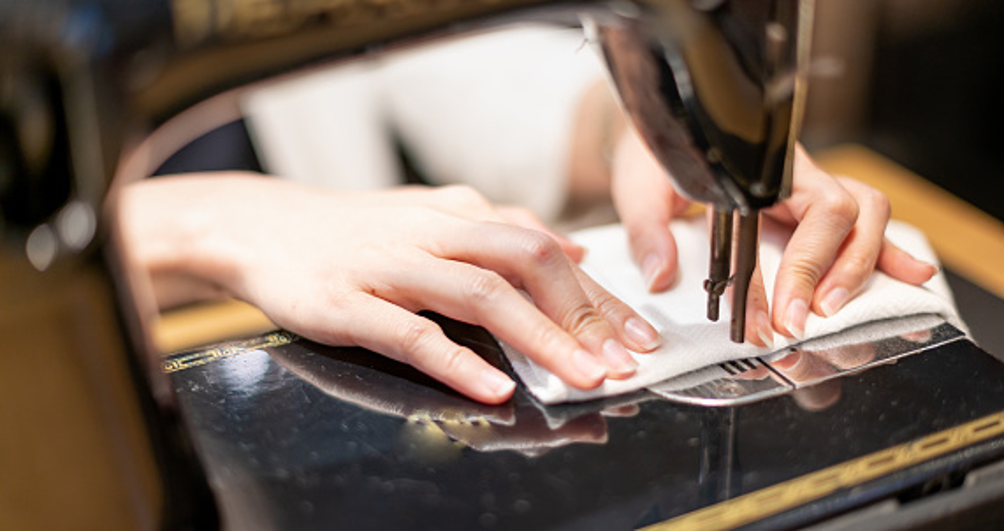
[INFO] the white fabric located at column 714, row 334 distance from viewpoint: 46.8 centimetres
